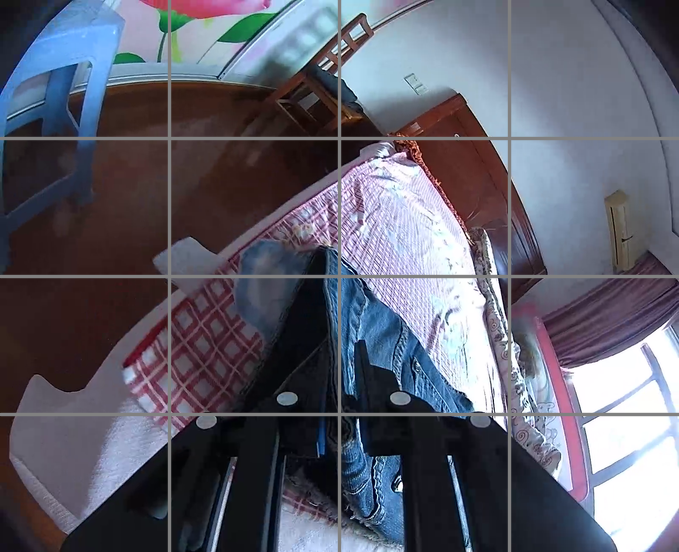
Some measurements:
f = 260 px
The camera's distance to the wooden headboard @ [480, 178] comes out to 1617 mm.
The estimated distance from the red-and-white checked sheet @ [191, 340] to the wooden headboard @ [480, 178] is 2035 mm.
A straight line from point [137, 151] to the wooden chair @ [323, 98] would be 831 mm long.
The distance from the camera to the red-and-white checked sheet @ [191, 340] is 116 mm.
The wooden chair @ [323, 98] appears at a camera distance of 989 mm.
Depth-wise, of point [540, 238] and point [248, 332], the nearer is point [248, 332].
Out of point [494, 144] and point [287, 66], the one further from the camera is point [494, 144].
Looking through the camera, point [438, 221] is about 1046 mm away.
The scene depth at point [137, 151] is 580 mm.
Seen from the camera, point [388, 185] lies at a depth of 631 mm.
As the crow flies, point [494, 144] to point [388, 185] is 1564 mm.
